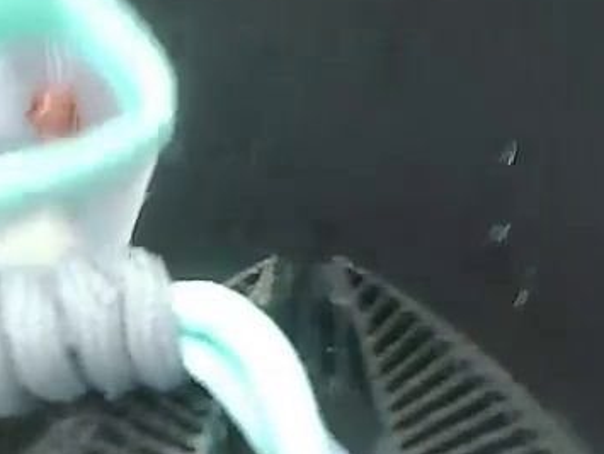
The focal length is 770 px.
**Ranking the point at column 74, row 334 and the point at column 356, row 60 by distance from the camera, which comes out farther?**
the point at column 356, row 60

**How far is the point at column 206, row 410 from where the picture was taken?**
about 10.2 cm

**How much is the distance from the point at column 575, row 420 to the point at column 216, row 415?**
about 25.8 cm

